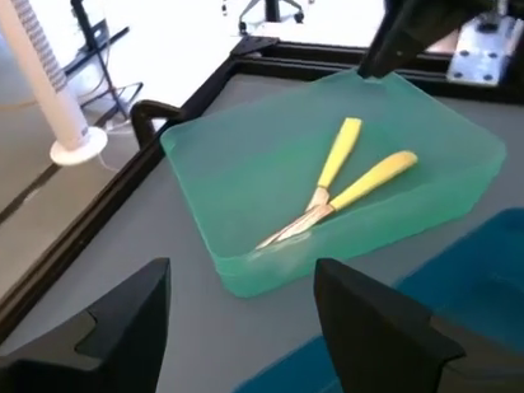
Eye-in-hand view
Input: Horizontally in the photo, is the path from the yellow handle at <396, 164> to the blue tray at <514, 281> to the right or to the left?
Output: right
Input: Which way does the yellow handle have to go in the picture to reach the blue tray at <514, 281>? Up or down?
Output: down
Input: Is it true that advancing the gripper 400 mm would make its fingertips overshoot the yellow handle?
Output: yes
